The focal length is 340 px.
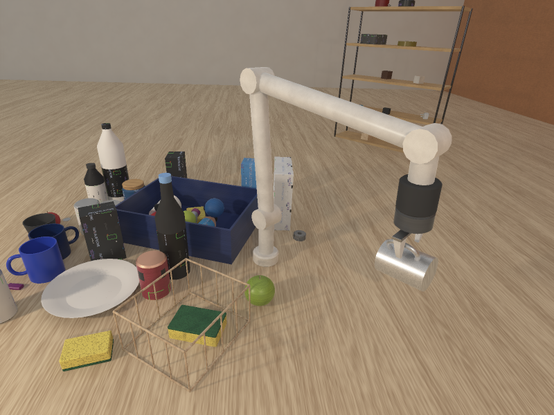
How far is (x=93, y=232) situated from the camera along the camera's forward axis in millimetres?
948

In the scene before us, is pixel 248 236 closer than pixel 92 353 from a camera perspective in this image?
No

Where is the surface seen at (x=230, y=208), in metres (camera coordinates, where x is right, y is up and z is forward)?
(-0.178, -0.004, 1.292)

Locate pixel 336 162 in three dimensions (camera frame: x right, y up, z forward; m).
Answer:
(0.327, 0.244, 1.857)

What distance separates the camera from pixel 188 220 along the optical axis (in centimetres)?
105.7

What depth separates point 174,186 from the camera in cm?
131.5

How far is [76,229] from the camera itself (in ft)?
3.473

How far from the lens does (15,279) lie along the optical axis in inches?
36.71

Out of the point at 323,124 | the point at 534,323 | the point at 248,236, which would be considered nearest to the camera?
the point at 534,323

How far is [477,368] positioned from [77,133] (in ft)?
7.759

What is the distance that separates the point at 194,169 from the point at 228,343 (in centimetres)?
109.0

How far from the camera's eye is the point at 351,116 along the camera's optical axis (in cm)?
65.6

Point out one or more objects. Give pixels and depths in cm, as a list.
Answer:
- ball (214, 207): 114.4 cm
- box (102, 231): 96.0 cm
- gear (299, 235): 114.7 cm
- can (152, 271): 83.4 cm

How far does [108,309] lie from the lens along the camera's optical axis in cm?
81.5

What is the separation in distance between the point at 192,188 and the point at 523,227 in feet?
4.162

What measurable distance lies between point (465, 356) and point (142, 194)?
106.3cm

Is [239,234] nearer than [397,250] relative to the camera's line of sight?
No

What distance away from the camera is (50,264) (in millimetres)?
913
